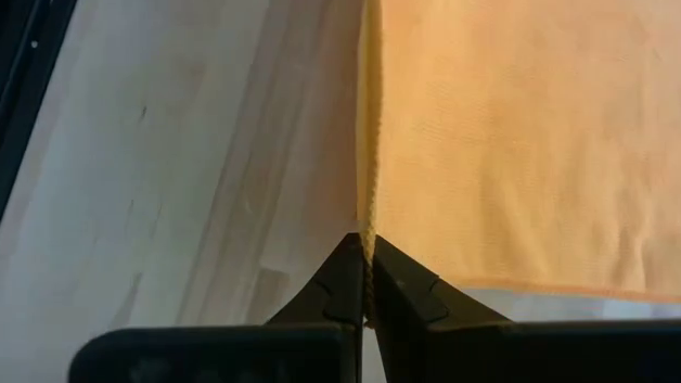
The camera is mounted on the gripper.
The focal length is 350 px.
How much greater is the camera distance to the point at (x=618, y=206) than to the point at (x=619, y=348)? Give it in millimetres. 147 millimetres
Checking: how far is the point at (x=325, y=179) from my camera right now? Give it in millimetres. 155 millimetres
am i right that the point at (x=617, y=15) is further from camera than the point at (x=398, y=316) yes
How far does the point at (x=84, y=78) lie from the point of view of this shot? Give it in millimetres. 136 millimetres
